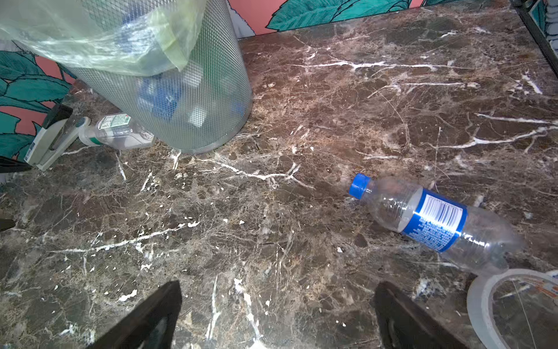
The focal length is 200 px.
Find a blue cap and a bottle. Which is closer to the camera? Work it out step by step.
Blue cap: pixel (357, 189), depth ≈ 24.7 cm
Bottle: pixel (119, 132), depth ≈ 37.7 cm
Depths: 24.7 < 37.7
Answer: blue cap
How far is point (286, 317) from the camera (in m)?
0.245
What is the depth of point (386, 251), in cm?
25.1
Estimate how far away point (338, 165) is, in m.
0.311
